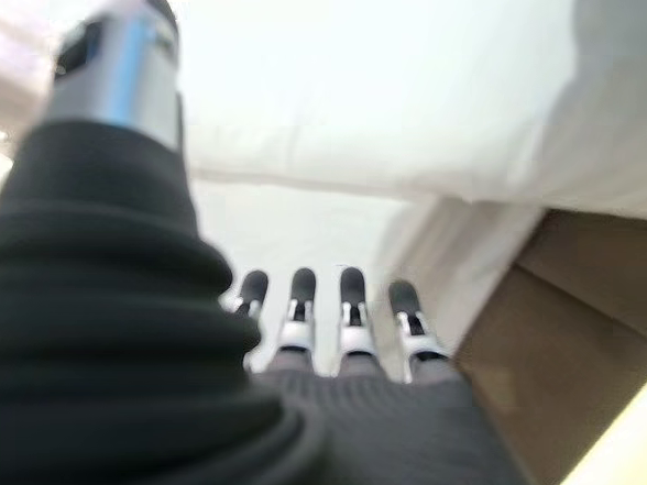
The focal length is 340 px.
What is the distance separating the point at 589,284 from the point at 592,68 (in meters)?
0.241

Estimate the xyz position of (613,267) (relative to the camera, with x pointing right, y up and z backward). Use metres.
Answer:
(0.315, -0.026, -0.402)

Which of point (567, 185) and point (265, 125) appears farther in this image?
point (265, 125)

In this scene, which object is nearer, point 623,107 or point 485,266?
point 623,107

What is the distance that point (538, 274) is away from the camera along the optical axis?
0.446 meters

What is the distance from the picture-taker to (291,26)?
20.66 inches

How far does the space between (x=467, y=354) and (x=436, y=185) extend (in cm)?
25.3

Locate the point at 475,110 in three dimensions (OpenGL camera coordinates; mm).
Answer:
(139, 121, -321)

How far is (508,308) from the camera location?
0.460m

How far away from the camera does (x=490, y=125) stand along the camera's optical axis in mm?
314

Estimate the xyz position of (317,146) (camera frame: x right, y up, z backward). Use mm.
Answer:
(-8, 126, -443)

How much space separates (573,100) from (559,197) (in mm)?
82

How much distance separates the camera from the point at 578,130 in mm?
291

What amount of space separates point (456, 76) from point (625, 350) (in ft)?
1.092

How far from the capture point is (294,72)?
0.491 m

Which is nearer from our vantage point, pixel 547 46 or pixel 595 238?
pixel 547 46

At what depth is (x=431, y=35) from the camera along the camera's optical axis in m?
0.355

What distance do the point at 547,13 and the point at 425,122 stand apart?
4.85 inches

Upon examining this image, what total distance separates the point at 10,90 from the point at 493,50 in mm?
3048

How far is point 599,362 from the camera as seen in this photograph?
0.398m

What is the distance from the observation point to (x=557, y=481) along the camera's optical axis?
0.401 metres
